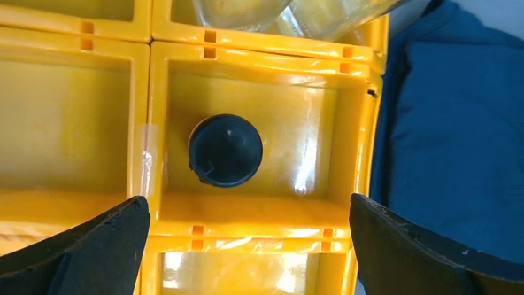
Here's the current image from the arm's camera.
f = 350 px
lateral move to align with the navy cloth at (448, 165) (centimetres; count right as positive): 17.2
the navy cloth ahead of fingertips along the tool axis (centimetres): 10.6
